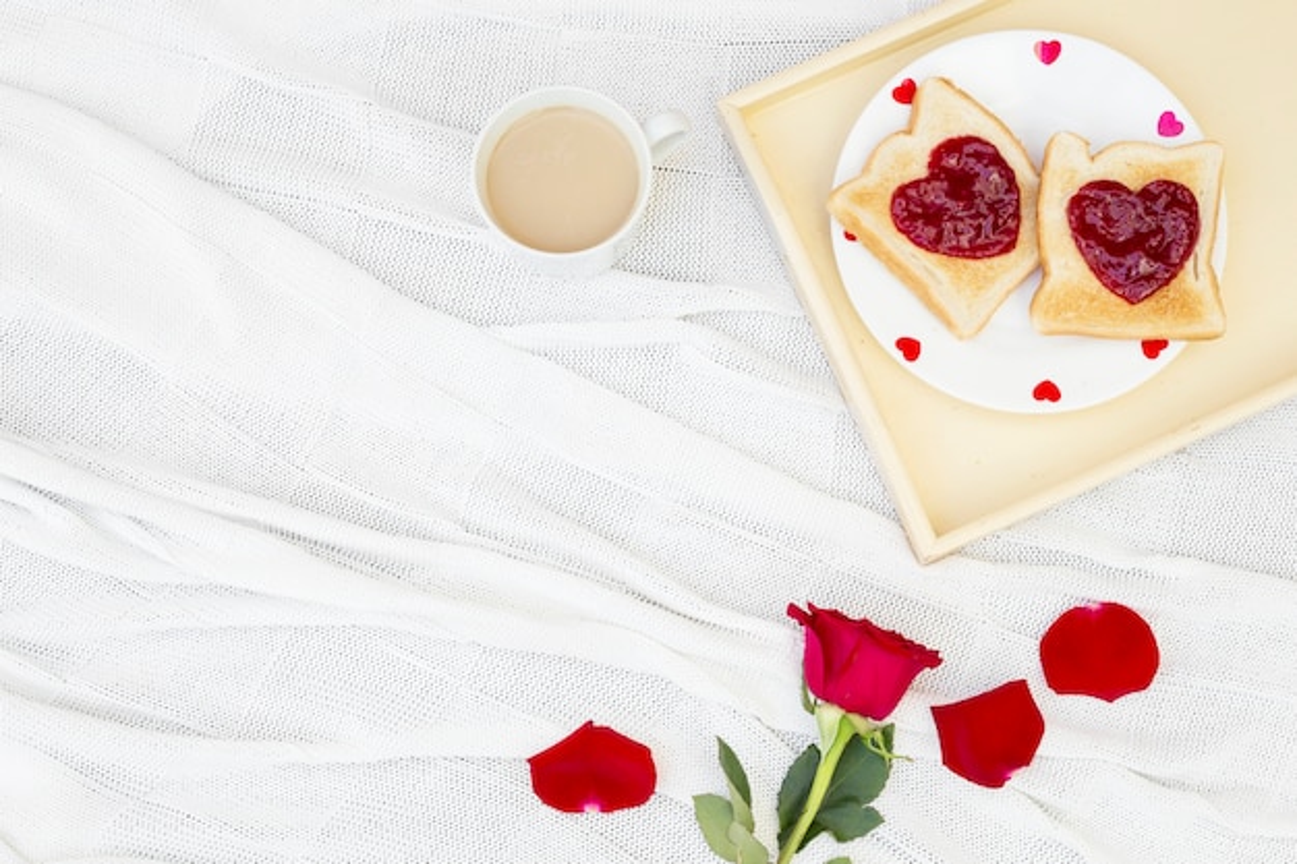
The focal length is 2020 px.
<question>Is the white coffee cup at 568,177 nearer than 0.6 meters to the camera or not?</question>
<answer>No</answer>
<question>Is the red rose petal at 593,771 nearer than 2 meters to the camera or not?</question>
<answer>Yes</answer>
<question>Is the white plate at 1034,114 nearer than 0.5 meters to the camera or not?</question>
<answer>No</answer>
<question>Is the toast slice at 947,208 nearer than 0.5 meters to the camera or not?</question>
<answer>No</answer>
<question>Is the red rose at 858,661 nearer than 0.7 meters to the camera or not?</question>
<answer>No</answer>
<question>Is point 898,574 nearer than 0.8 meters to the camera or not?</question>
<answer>No</answer>
